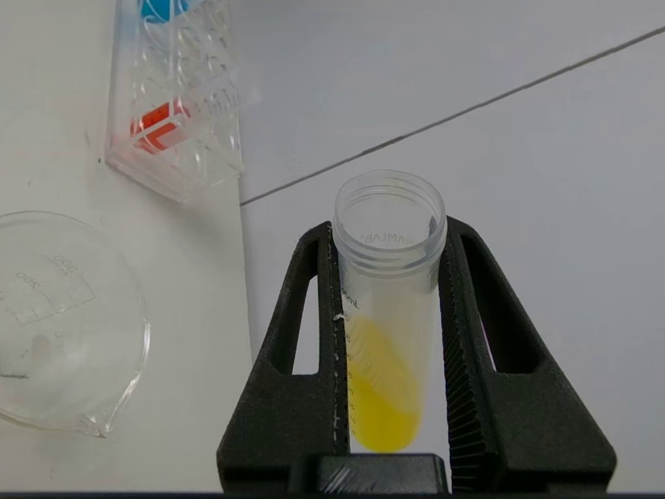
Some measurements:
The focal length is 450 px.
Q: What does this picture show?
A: A black robotic gripper is holding an open tube of yellow liquid near a clear beaker and a transparent rack.
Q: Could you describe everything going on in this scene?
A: A black two-fingered gripper holds an open, clear plastic tube with yellow liquid in it. To the left, on a white surface, there is a clear beaker and a transparent rack holding items with red and blue parts. The area to the right is a plain pale grey surface crossed by a thin dark line.
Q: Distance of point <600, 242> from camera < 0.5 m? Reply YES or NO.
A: YES
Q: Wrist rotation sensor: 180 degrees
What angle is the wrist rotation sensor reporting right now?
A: 180 degrees
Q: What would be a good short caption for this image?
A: A gripper holding an open tube of yellow liquid.
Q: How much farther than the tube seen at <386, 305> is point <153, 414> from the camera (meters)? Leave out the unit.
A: 0.198
